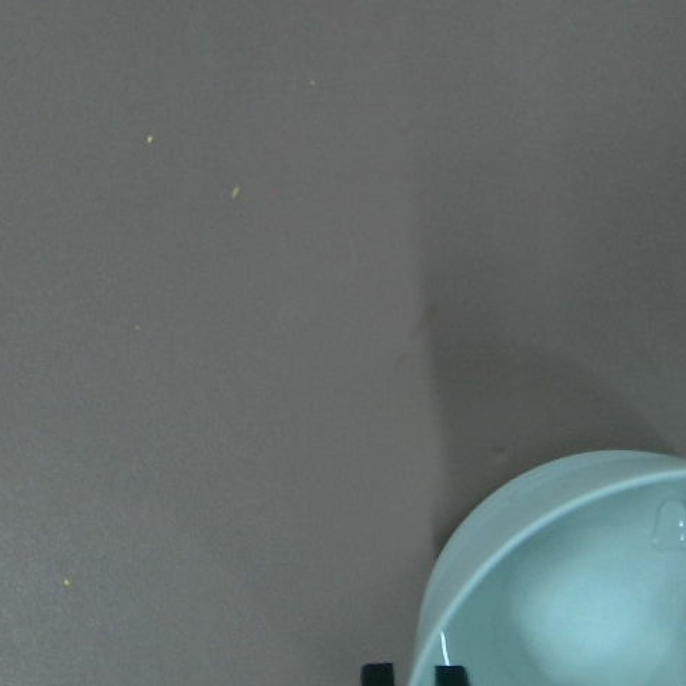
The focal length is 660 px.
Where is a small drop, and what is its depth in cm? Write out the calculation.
Position in the image: (673, 532)
Edge pixels: (673, 500), (673, 549)
Size in the image = 549 - 500 = 49 px
True size ~ 1.4 cm
Depth = focal length * true size / size in the image = 660 * 1.4 / 49 = 18.9 cm
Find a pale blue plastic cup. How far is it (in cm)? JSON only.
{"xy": [616, 568], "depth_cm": 17.9}
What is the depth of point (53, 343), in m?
0.166
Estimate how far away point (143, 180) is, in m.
0.160
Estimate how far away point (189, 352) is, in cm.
16.8
